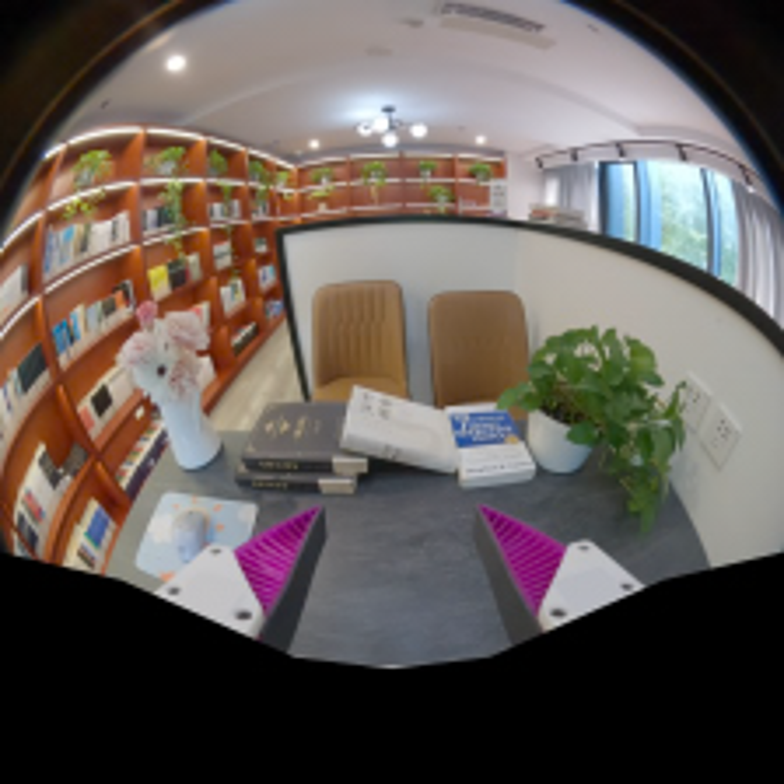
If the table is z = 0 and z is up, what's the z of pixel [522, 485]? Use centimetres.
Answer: 0.0
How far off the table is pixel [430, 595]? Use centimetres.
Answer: 0.0
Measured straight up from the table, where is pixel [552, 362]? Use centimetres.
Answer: 21.8
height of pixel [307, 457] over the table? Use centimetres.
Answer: 6.4
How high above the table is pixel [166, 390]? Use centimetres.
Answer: 21.7
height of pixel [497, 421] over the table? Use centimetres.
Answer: 3.2
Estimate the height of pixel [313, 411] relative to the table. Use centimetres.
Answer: 7.0
